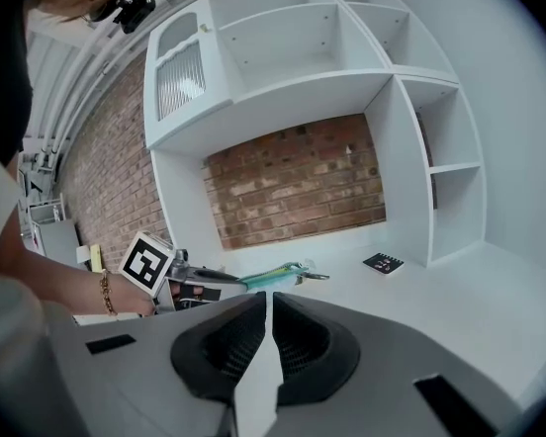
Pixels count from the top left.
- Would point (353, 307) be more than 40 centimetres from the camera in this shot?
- no
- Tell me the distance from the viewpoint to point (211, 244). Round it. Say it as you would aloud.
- fifty-eight centimetres
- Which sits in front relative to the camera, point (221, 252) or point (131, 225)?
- point (221, 252)
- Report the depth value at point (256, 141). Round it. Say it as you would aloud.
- sixty-one centimetres
